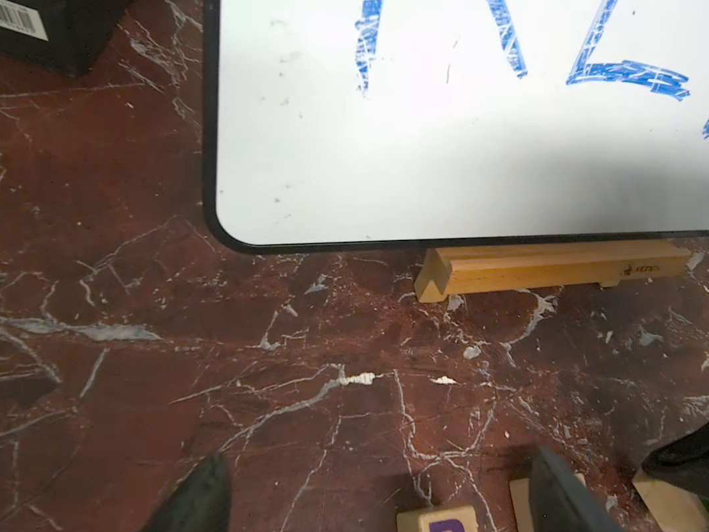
For alignment with the wooden stand at (548, 267), the direction of travel is right.
From where the picture was taken, the wooden stand at (548, 267) is about twenty-six centimetres away.
